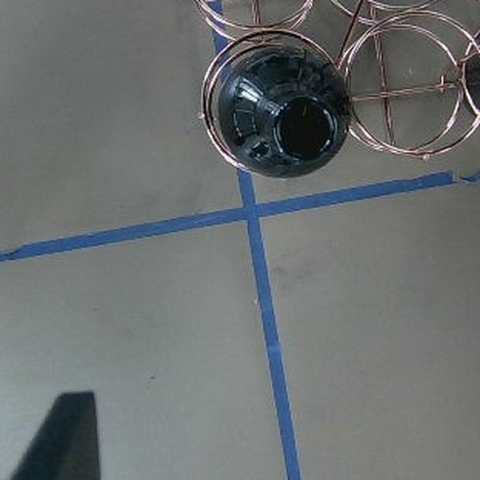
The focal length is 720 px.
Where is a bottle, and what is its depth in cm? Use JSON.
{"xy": [282, 108], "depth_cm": 28.1}
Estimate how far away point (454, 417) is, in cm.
53.5
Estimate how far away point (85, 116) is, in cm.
53.6
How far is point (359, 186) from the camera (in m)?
0.537
